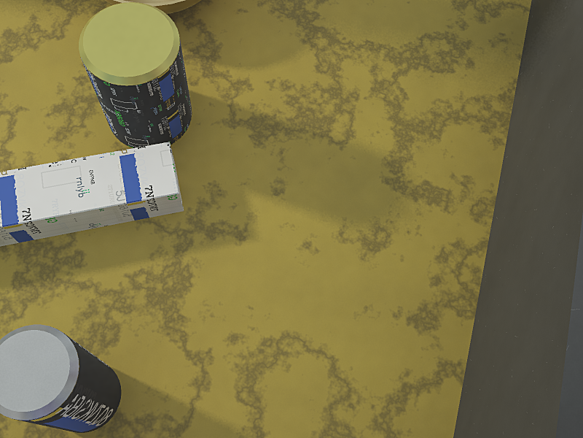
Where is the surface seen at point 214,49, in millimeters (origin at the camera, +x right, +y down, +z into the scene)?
(-73, -160, 601)

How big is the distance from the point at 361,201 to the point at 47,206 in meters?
0.257

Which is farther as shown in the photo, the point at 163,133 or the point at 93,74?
the point at 163,133

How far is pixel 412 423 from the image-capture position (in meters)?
0.486

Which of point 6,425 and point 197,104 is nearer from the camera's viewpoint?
point 6,425

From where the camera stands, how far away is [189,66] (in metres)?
0.592

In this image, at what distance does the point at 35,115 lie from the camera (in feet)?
1.851

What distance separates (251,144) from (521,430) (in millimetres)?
324

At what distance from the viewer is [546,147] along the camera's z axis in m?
0.460

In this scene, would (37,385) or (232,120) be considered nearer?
(37,385)

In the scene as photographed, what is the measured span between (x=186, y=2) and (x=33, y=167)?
0.645ft

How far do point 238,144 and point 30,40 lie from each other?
0.729 feet

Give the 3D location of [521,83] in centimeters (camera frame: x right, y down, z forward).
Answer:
(21.3, -12.5, 58.8)

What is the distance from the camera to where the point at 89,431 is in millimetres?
461

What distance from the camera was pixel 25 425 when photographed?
1.541 ft

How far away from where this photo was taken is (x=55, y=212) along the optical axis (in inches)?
19.37

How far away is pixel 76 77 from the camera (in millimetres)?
581

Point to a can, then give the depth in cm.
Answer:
(138, 73), 45.8 cm
